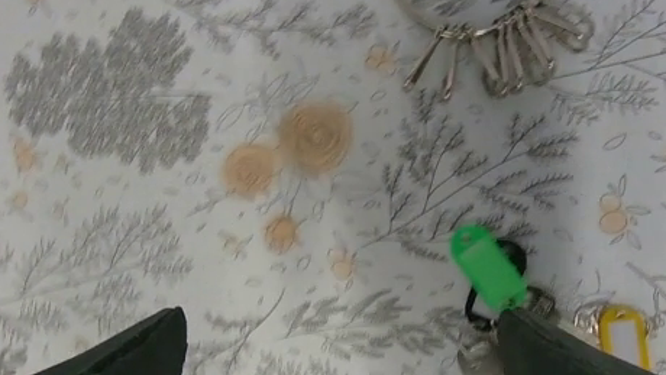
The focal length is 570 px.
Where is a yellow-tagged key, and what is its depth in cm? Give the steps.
Pixel: (623, 329)
Opposite edges: (600, 338), (646, 338)
Size in pixels = 646 − 600 = 46 px
Real size ≈ 2.2 cm
Distance from the camera = focal length × real size ÷ size in pixels = 570 × 2.2 ÷ 46 = 27.3 cm
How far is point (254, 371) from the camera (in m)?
0.321
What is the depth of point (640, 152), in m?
0.273
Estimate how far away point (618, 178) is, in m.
0.276
